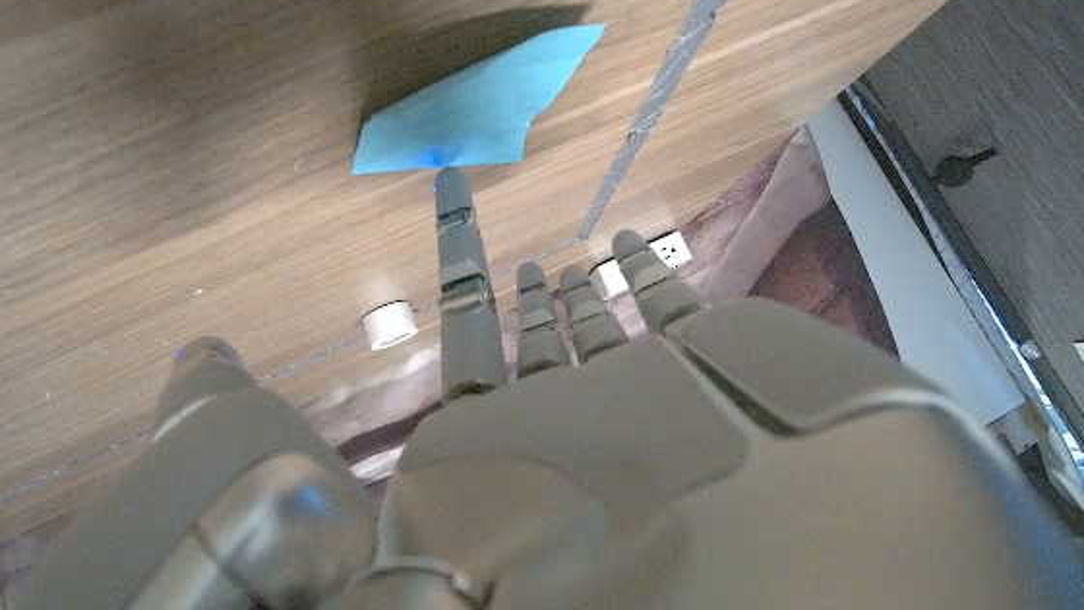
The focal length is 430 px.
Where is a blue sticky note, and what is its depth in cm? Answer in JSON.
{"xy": [473, 97], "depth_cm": 15.2}
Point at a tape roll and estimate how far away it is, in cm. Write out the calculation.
Location: (390, 324)
Edge pixels: (365, 332), (414, 316)
Apparent size = sqrt((414 - 365)^2 + (332 - 316)^2) = 52 px
Real size ≈ 4.2 cm
Distance from the camera = focal length * real size / apparent size = 430 * 4.2 / 52 = 34.7 cm
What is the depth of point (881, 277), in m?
1.386
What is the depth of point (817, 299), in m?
0.638
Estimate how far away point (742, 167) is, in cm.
45.2
